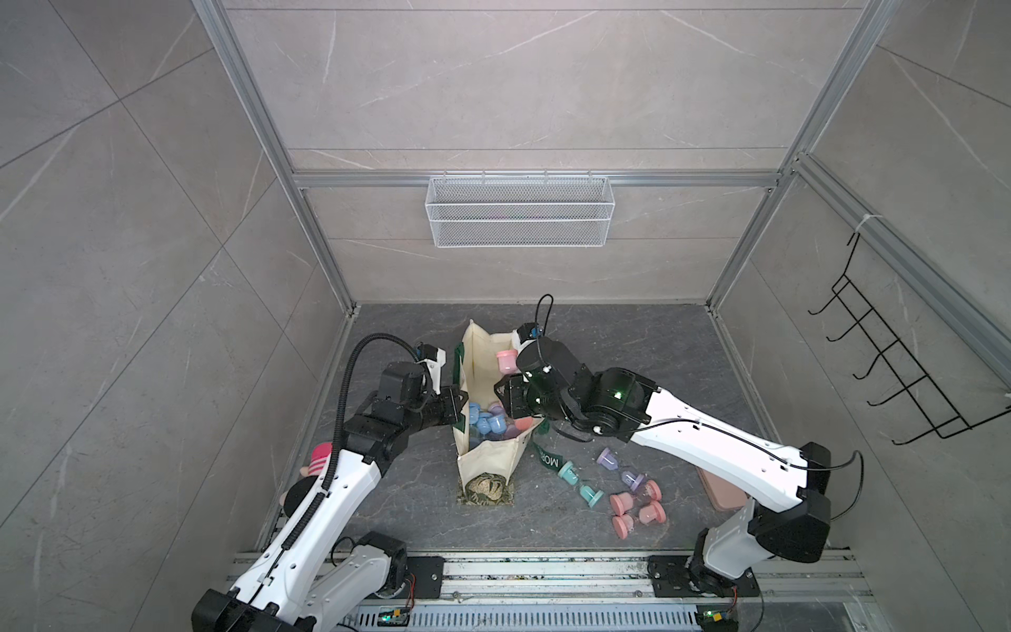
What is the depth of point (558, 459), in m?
0.903
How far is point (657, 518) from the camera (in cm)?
81.1
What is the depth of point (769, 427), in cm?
102.1
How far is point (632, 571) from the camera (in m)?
0.765
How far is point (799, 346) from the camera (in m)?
0.923
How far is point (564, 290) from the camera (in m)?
1.233
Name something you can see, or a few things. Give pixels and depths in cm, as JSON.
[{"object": "aluminium base rail", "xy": [662, 583], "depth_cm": 74.3}]
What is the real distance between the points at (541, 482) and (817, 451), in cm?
56.2
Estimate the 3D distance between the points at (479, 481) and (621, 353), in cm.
54.7
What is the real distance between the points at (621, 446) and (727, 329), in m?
0.613
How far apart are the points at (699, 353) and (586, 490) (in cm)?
54.5
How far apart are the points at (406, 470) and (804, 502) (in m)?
0.757
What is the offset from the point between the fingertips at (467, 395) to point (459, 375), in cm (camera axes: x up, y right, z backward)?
3.7, -2.3, -4.6
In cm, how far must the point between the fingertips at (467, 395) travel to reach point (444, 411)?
10.4
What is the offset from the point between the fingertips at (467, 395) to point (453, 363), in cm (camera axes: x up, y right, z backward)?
6.0, -4.1, -7.6
